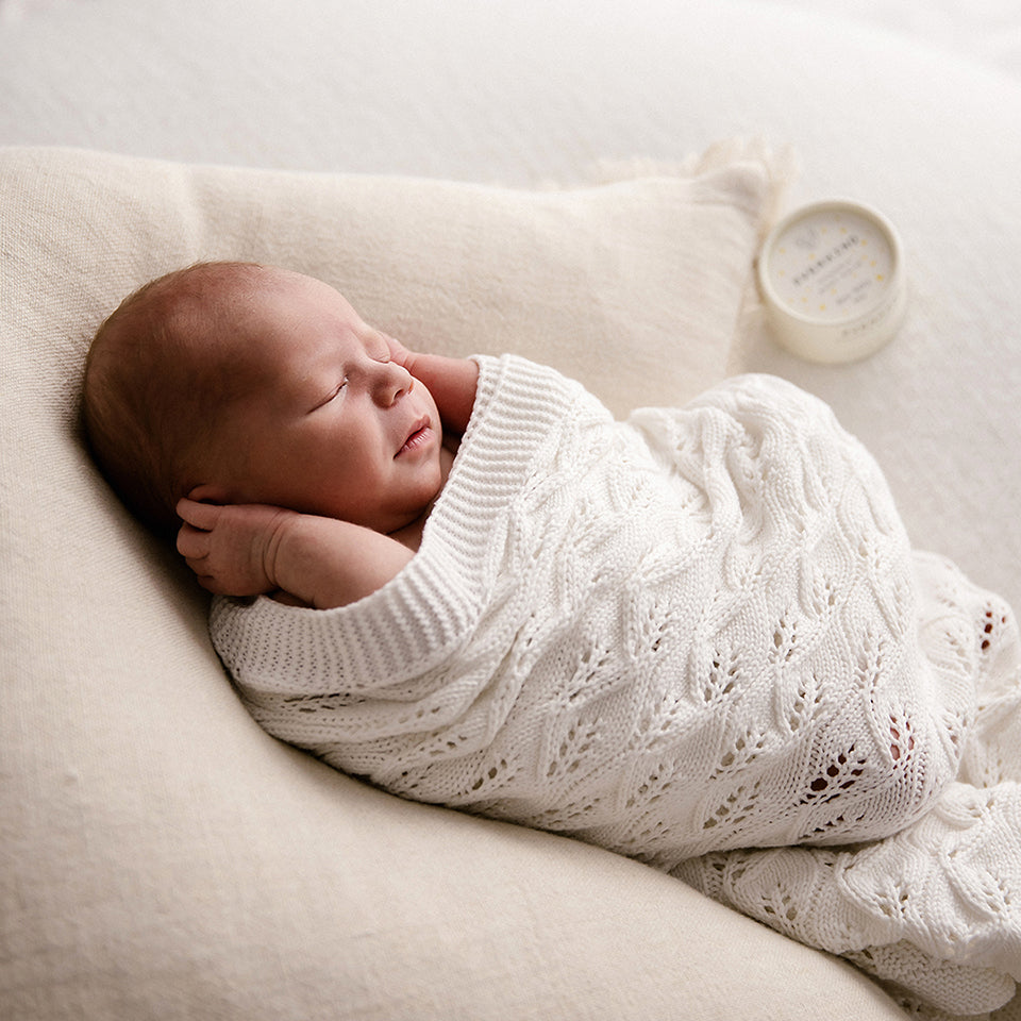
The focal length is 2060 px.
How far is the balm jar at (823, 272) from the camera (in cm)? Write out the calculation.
Edges: (831, 200), (831, 364)
Actual size ≈ 6.7 cm
Size in pixels = 364 - 200 = 164 px
Distance = focal length · actual size / size in pixels = 2060 · 6.7 / 164 = 84.2 cm
